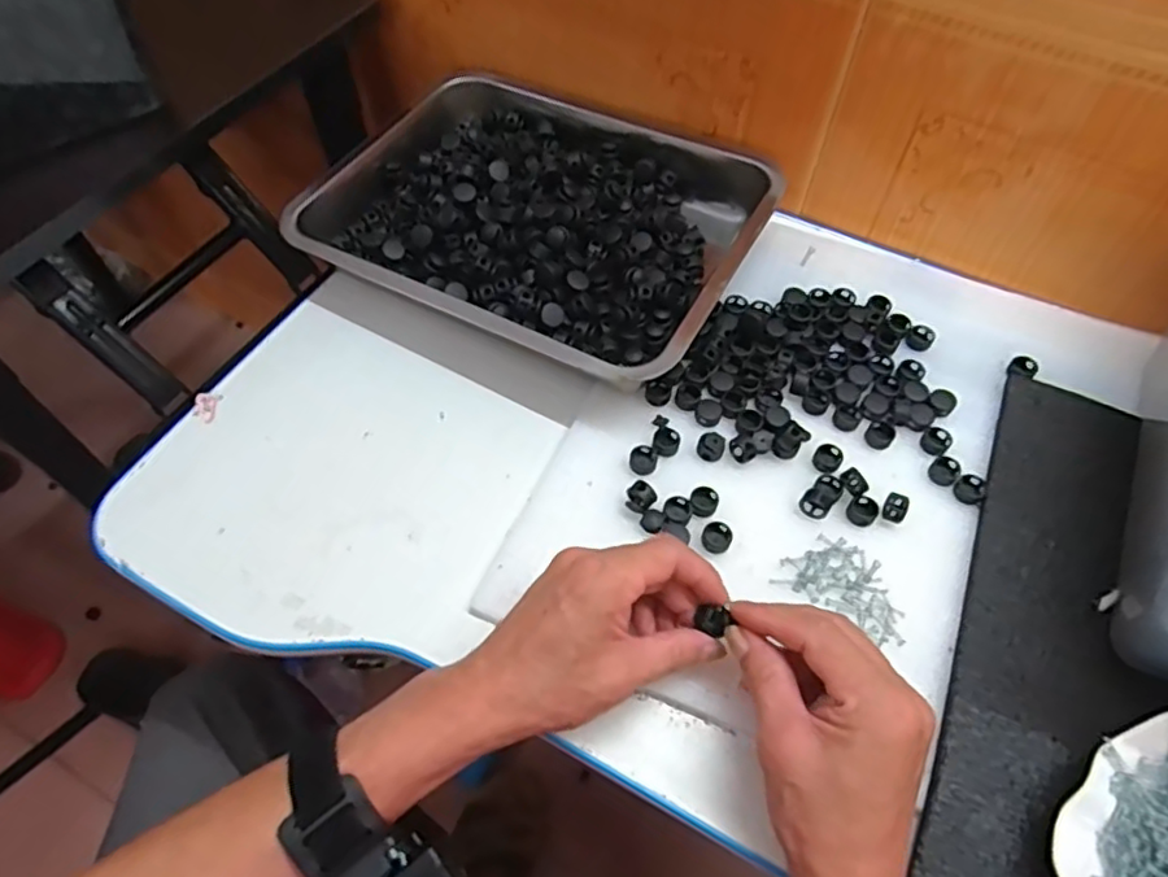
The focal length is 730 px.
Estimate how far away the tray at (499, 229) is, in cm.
55.3
